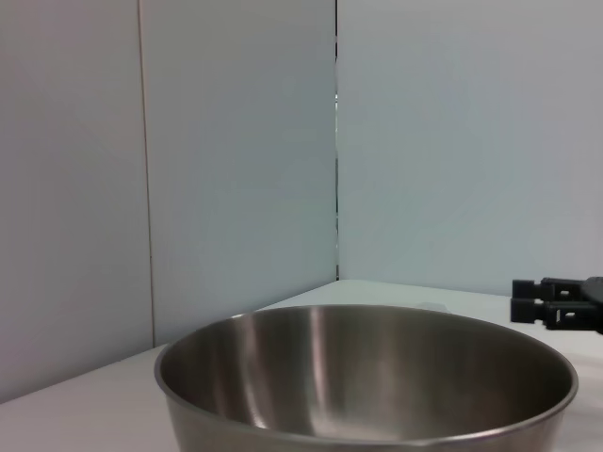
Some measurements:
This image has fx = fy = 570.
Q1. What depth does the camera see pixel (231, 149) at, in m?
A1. It's about 0.705 m away.

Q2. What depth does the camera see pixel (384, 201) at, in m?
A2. It's about 0.883 m away.

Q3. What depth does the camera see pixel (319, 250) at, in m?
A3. It's about 0.887 m away.

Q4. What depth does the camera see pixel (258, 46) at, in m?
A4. It's about 0.732 m away.

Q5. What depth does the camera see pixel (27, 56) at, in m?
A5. It's about 0.486 m away.

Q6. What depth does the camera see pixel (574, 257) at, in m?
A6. It's about 0.763 m away.

